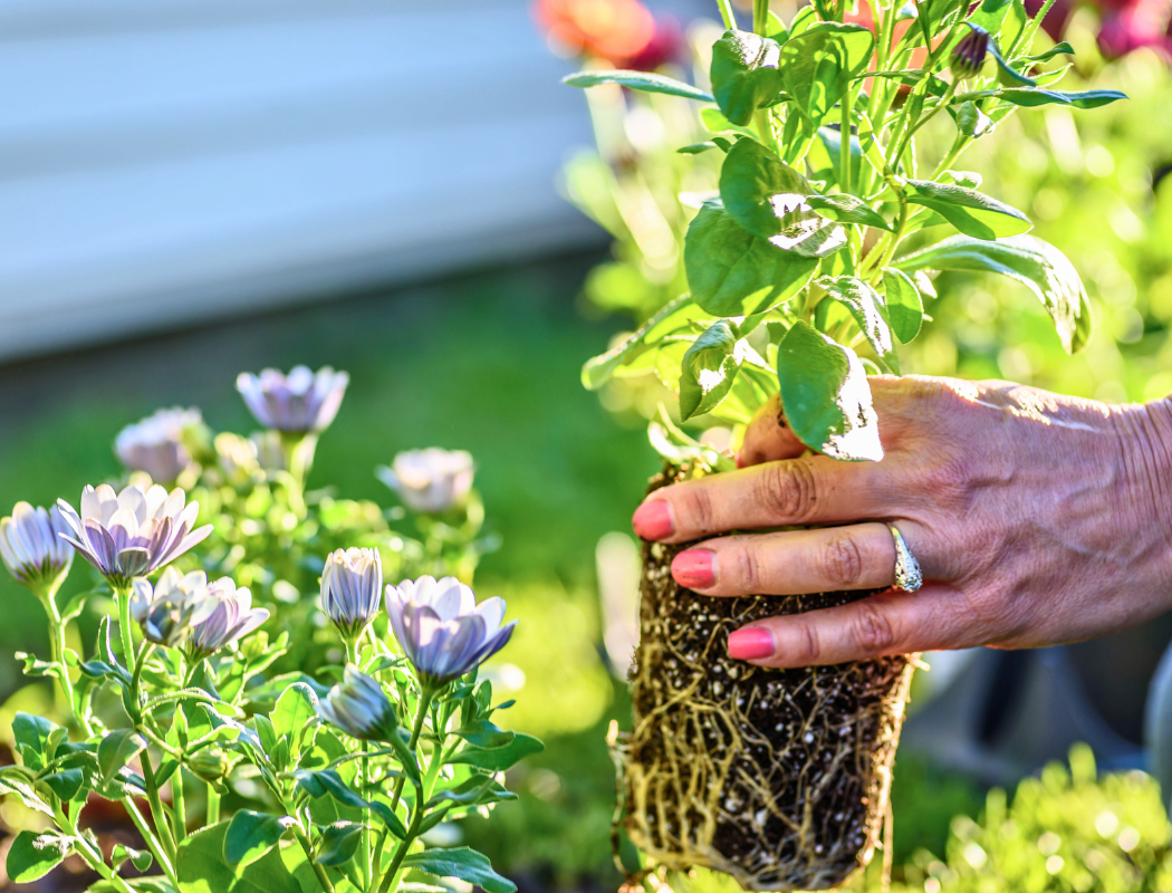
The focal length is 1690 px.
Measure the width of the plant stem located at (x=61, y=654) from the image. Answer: approximately 0.003 metres
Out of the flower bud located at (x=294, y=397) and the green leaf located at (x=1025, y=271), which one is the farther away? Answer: the flower bud
